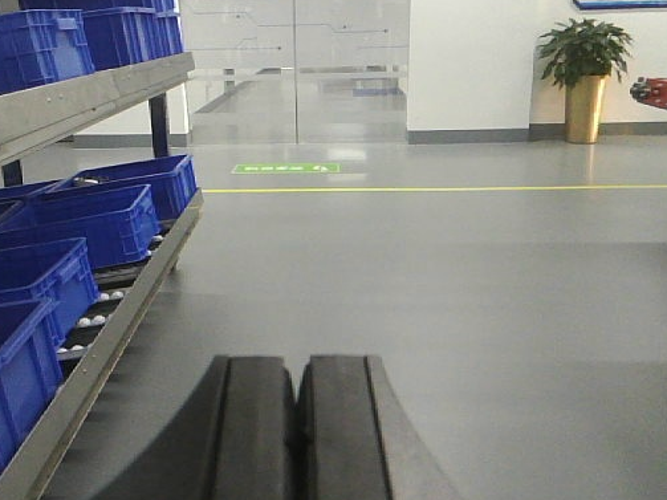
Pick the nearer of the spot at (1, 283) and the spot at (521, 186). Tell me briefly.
The spot at (1, 283), by the look of it.
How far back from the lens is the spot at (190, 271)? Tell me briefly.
Roughly 2.71 m from the viewpoint.
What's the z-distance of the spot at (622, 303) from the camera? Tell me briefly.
2.40 m.
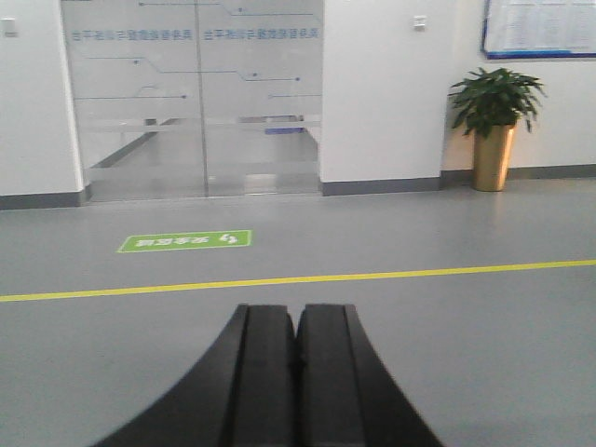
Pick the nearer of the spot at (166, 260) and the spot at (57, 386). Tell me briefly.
The spot at (57, 386), by the look of it.
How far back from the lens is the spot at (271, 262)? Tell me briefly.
Roughly 2.41 m from the viewpoint.
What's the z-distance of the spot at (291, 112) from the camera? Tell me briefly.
3.48 m.
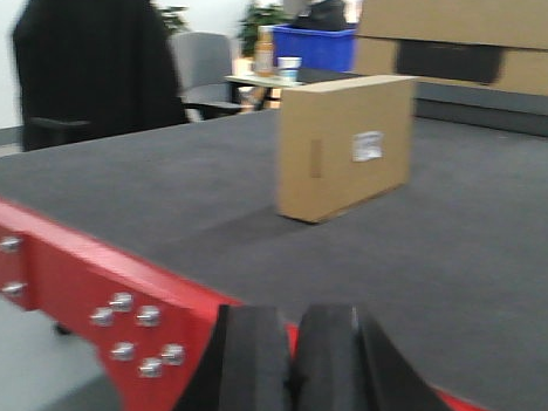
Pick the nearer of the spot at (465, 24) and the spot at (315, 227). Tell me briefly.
The spot at (315, 227), by the look of it.
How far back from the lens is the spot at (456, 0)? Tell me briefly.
Roughly 1.28 m from the viewpoint.
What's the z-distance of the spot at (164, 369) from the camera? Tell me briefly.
0.45 m.
